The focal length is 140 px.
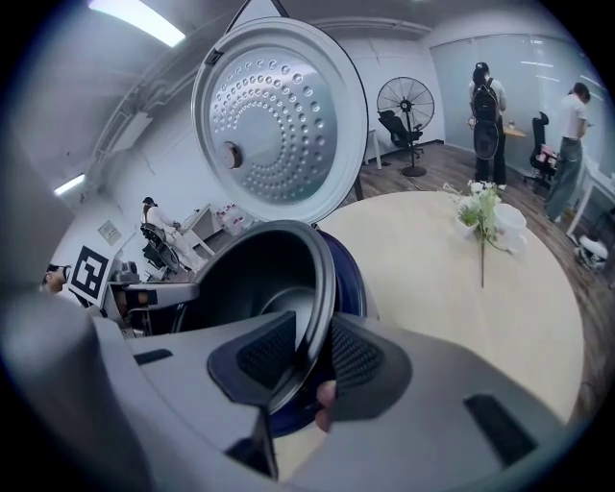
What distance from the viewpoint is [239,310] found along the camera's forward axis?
7.44 inches

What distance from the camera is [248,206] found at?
0.242 meters

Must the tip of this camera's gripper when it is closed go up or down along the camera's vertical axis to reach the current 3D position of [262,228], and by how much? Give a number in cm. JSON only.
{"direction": "up", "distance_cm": 7.1}

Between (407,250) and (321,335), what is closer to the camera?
(321,335)

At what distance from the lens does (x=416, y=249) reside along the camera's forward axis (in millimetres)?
345

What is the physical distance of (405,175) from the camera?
193.0 cm

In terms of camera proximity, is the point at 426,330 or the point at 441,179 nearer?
the point at 426,330

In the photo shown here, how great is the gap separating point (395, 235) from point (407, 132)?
2787mm

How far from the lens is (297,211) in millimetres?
204

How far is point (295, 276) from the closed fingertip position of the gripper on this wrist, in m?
0.068

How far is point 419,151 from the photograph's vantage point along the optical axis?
2410mm

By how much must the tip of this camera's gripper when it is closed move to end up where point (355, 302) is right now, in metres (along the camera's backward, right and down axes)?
(-0.017, 0.045, 0.001)

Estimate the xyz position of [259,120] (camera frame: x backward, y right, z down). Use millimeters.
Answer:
(-133, -62, -141)

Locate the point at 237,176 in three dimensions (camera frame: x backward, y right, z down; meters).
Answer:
(-0.211, -0.125, -0.110)

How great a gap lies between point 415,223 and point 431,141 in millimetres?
4070

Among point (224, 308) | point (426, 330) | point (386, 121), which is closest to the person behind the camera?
point (224, 308)

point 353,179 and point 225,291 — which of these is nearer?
point 353,179

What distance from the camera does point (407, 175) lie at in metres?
1.902

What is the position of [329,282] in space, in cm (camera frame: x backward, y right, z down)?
(-11.1, 1.3, 3.2)

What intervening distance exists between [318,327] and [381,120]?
126.80 inches

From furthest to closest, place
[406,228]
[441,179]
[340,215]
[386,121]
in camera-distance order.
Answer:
[386,121] → [441,179] → [340,215] → [406,228]

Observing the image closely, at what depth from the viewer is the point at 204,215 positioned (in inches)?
111.66

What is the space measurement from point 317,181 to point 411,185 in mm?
2209

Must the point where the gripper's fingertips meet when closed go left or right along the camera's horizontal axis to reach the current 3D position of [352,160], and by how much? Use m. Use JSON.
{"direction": "right", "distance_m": 0.042}

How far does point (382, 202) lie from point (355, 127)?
508 mm

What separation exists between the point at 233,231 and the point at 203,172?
136.7 cm

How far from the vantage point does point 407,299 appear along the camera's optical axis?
0.891 feet
